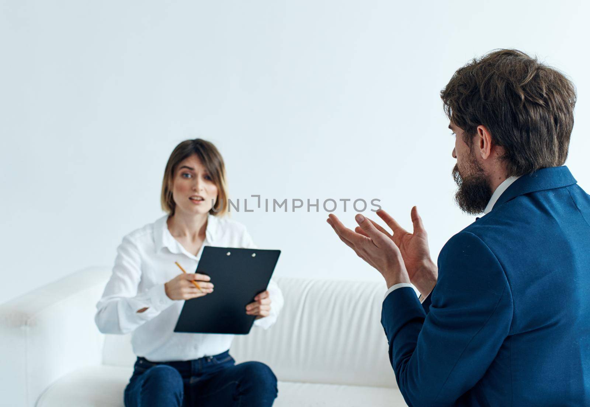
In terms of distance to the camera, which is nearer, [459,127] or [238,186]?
[459,127]

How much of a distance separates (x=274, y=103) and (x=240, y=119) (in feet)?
0.65

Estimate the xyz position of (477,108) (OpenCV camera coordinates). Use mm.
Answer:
(340, -178, 1118)

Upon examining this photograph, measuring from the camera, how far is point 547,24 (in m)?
2.88

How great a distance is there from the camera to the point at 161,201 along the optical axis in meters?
2.23

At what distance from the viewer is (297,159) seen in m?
3.15

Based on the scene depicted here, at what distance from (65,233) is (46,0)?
4.35 ft

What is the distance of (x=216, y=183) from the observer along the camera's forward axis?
2191 millimetres

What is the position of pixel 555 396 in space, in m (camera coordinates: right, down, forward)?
(0.46, 0.34, 1.05)

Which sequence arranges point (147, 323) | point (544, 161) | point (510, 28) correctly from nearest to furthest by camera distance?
1. point (544, 161)
2. point (147, 323)
3. point (510, 28)

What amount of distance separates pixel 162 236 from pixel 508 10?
1997 millimetres

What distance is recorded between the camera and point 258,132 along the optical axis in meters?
3.17

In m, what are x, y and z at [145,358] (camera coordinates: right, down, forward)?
(-0.51, 0.53, 2.04)

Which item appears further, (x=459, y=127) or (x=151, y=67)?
(x=151, y=67)

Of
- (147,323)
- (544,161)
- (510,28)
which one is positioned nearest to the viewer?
(544,161)

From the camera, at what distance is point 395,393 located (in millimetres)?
2174

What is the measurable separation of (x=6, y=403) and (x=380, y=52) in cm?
225

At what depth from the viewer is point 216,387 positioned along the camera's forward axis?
6.39ft

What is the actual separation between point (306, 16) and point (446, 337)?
7.80 ft

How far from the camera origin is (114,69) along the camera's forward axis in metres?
3.33

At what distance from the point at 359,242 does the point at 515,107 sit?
42 centimetres

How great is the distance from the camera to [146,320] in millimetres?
1927

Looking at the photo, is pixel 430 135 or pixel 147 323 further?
pixel 430 135
